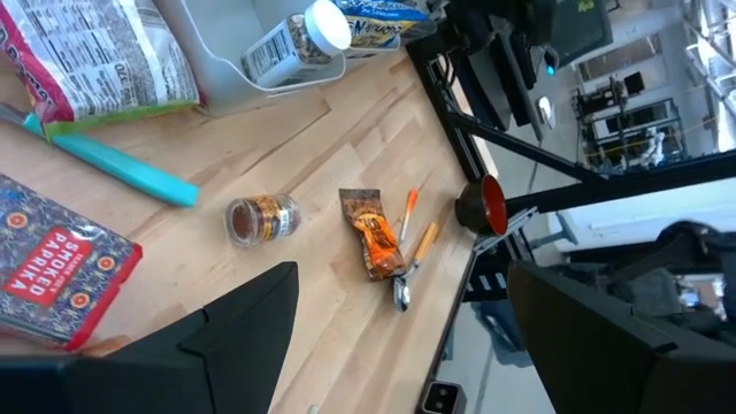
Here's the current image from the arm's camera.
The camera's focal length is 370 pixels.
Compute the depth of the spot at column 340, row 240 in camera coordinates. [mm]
Approx. 432 millimeters.
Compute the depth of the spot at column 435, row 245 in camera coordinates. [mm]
Approx. 600 millimeters.
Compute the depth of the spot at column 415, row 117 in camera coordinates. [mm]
Approx. 640 millimeters.
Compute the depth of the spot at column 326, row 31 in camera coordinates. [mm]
Approx. 308 millimeters.
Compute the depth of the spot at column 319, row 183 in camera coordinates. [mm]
Approx. 424 millimeters.
